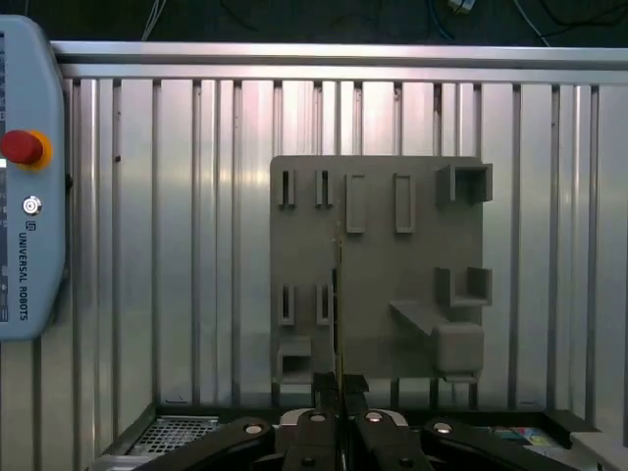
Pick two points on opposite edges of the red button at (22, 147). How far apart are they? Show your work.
Real size ≈ 2.7 cm
Edge pixels: (22, 130), (22, 163)
Size in the image = 163 - 130 = 33 px
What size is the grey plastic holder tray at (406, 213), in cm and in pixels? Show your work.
Real size ≈ 21.5 cm
Edge pixels: (381, 156), (381, 377)
Size in the image = 377 - 156 = 221 px
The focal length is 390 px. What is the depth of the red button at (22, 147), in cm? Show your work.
Distance from the camera = focal length · real size / size in the image = 390 · 2.7 / 33 = 31.9 cm
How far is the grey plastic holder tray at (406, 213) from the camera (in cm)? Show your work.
Distance from the camera = focal length · real size / size in the image = 390 · 21.5 / 221 = 37.9 cm
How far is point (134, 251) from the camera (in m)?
0.38
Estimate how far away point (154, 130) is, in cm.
38.6
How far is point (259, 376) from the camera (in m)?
0.38
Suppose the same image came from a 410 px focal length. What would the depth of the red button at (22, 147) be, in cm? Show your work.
Distance from the camera = focal length · real size / size in the image = 410 · 2.7 / 33 = 33.5 cm
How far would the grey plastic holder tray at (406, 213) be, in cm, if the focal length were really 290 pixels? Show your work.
Distance from the camera = focal length · real size / size in the image = 290 · 21.5 / 221 = 28.2 cm
